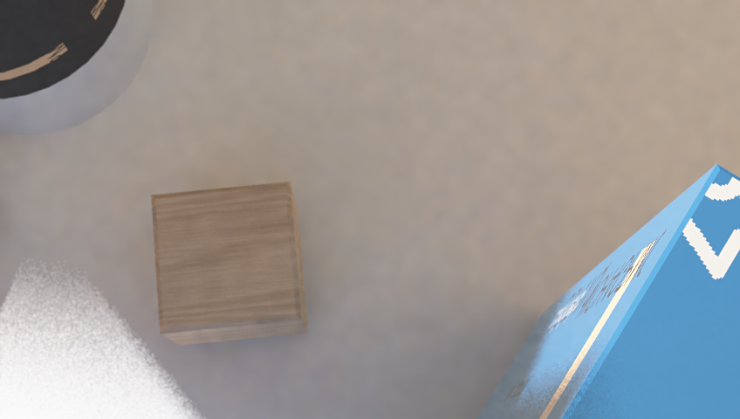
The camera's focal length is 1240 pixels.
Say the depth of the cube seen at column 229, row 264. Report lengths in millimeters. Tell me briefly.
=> Looks like 347 millimeters.
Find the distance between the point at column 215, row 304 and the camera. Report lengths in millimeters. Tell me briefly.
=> Somewhere near 345 millimeters.
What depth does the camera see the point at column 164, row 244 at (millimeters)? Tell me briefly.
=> Roughly 348 millimeters.
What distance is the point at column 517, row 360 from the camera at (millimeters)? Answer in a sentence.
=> It's about 359 millimeters away.
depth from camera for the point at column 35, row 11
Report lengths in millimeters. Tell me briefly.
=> 312 millimeters from the camera.
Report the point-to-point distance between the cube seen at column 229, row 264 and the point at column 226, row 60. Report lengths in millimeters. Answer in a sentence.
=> It comes to 83 millimeters.
